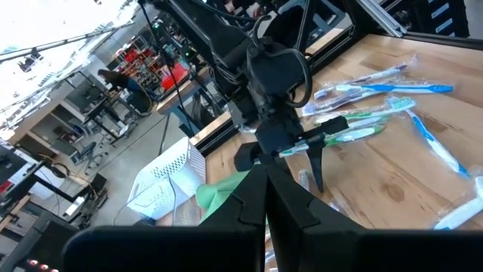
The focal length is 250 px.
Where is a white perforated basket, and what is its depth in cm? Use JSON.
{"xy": [189, 165], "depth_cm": 58.7}
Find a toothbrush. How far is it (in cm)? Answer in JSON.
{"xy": [469, 210], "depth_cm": 25.2}
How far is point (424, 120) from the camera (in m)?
0.362
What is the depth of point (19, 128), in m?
4.413
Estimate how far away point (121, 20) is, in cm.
485.3
